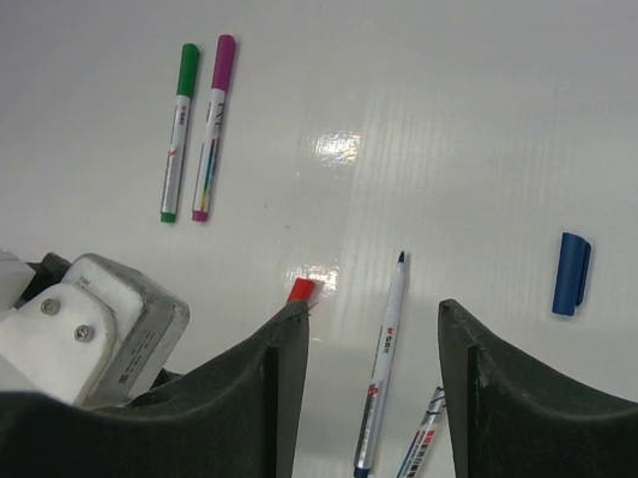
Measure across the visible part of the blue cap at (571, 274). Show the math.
Physical size ≈ 4.0 cm
Edge pixels: (566, 315), (577, 236)
Size in pixels = √((577 - 566)² + (315 - 236)²) = 80 px
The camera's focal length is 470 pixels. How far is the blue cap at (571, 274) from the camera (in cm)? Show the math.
Depth = focal length · physical size / size in pixels = 470 · 4.0 / 80 = 23.5 cm
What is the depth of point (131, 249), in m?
0.381
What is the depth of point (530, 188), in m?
0.257
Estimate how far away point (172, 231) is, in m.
0.364
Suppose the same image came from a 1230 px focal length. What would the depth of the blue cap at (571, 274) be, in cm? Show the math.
Depth = focal length · physical size / size in pixels = 1230 · 4.0 / 80 = 61.5 cm
